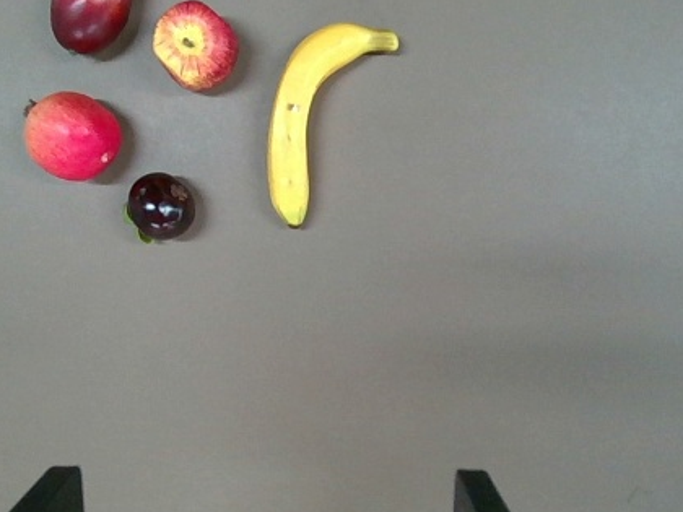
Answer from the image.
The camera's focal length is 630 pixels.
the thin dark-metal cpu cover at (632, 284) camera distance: no thin dark-metal cpu cover in this image
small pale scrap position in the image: no small pale scrap in this image
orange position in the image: no orange in view
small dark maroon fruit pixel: (160, 205)
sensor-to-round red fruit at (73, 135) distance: 52.1 cm
